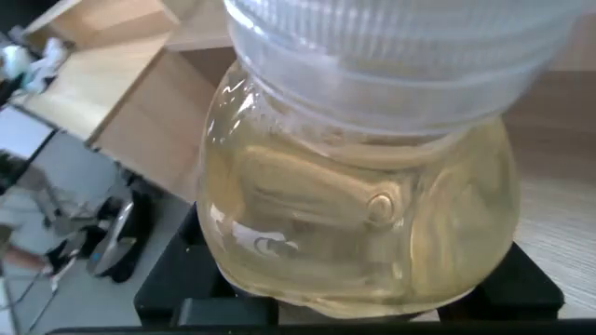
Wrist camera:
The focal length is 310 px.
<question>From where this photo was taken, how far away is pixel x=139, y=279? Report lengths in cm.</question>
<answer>About 160.2 centimetres.</answer>
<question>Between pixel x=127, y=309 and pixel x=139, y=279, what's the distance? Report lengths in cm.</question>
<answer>About 15.2 centimetres.</answer>
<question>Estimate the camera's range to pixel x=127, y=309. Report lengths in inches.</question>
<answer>About 61.4 inches.</answer>
